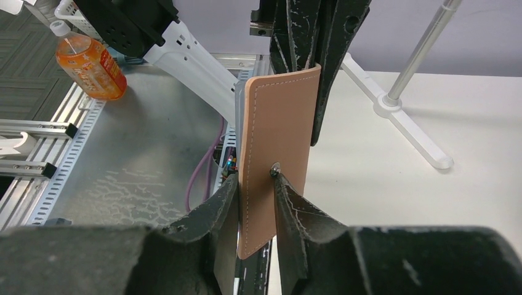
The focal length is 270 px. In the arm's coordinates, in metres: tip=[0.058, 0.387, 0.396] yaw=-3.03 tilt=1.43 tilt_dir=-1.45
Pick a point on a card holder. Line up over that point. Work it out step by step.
Card holder: pixel (279, 94)
Spot straight below the gripper: (256, 178)
Error right in the picture ≈ 0.013 m
Error up in the picture ≈ 0.025 m
Picture right, in the arm's axes = (cos(yaw), sin(yaw)) = (cos(-3.03), sin(-3.03)) = (-0.994, -0.111)
Picture up, in the arm's axes = (-sin(yaw), cos(yaw)) = (0.111, -0.994)
Move = error right × picture right + error up × picture up = 0.013 × (-0.994, -0.111) + 0.025 × (0.111, -0.994) = (-0.010, -0.026) m
New position = tip + move = (0.058, 0.387) + (-0.010, -0.026) = (0.048, 0.361) m
Distance to move = √((-0.010)² + (-0.026)²) = 0.028 m
Lined up before moving (within 0.02 m)? 0.028 ≥ 0.02, so no
